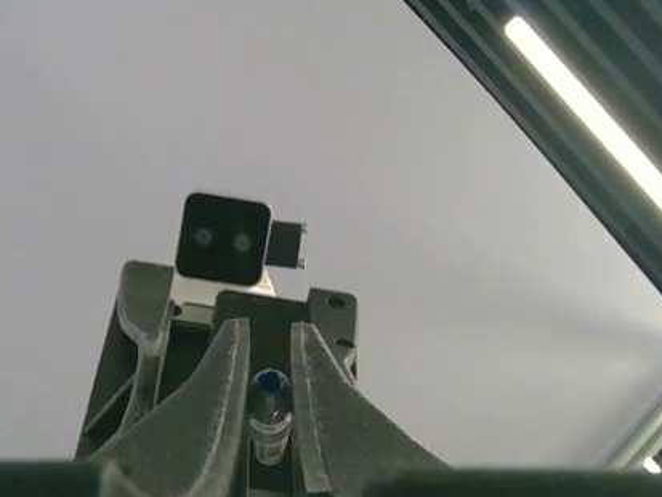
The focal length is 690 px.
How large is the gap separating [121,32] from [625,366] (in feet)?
2.479

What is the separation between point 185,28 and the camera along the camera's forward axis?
0.842m

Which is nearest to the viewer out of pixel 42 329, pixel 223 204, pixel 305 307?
pixel 305 307

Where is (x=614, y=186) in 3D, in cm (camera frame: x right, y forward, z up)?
(113.1, 283.9, 24.8)

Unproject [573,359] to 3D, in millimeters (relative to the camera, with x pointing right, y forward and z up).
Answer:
(301, 882, -140)

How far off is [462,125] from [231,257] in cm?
63.1

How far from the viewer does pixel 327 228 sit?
0.845 m

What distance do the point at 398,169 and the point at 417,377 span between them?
10.14 inches

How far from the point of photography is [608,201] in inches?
114.87

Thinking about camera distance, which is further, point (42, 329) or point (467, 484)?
point (42, 329)

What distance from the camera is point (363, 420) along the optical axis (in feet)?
0.302

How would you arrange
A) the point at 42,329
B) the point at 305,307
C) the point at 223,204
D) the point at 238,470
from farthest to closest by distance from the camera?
the point at 42,329 → the point at 223,204 → the point at 305,307 → the point at 238,470

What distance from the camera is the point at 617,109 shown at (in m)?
2.559

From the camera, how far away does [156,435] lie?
0.278 feet

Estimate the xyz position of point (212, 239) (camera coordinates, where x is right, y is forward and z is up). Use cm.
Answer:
(-5.6, 32.2, 0.4)

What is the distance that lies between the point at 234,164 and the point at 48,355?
1.018ft

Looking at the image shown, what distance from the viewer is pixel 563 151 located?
2892 mm

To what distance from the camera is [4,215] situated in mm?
772

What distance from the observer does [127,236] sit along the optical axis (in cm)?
79.7

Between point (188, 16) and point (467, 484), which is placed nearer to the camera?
point (467, 484)

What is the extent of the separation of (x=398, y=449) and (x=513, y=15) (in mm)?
2761

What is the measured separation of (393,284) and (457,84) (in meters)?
0.276

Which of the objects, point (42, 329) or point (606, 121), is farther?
point (606, 121)
